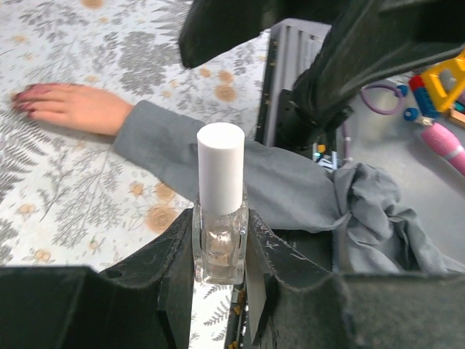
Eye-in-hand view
### how wide would u say the small polish bottle seen at column 220, row 208 is
A) 1.9 cm
B) 3.5 cm
A

### The white cap seen at column 220, row 135: how long?
A) 4.9 cm
B) 2.2 cm
C) 3.3 cm
C

### Would you mind estimating how wide the white cap seen at column 220, row 135 is?
1.5 cm

### In terms of distance to the camera, which is greater: the small polish bottle seen at column 220, row 208 or the floral cloth seen at column 31, row 198?
A) the floral cloth
B) the small polish bottle
A

